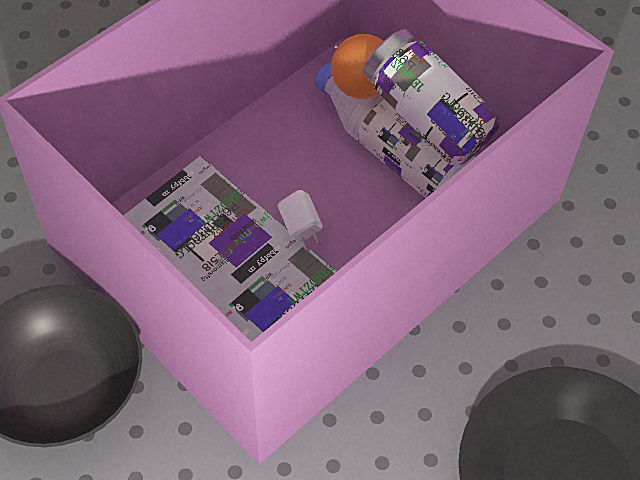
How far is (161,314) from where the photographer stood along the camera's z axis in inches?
35.13

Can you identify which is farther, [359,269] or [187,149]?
[187,149]

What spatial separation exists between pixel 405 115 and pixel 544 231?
196 mm

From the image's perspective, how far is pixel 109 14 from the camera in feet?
3.998

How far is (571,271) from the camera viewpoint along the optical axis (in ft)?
3.477

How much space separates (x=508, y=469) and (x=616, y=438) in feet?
0.329

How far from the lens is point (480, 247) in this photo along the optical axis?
101.0 cm

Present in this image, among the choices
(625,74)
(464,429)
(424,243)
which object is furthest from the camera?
(625,74)

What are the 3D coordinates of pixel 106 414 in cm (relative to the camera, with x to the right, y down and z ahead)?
(-18.3, 14.9, 95.4)

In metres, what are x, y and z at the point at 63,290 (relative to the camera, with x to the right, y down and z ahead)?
(-0.228, 0.045, 0.990)

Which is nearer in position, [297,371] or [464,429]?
[297,371]

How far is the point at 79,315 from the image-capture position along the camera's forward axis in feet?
3.286

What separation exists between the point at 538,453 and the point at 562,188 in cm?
26.9

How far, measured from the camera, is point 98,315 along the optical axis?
3.269 ft

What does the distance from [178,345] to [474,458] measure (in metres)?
0.267

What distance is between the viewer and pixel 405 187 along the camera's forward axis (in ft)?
3.619

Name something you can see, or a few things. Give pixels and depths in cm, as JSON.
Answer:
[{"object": "charger", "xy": [300, 217], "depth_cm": 102.6}, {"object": "bowl", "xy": [64, 364], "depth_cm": 99.4}]

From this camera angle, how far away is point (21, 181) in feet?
3.612
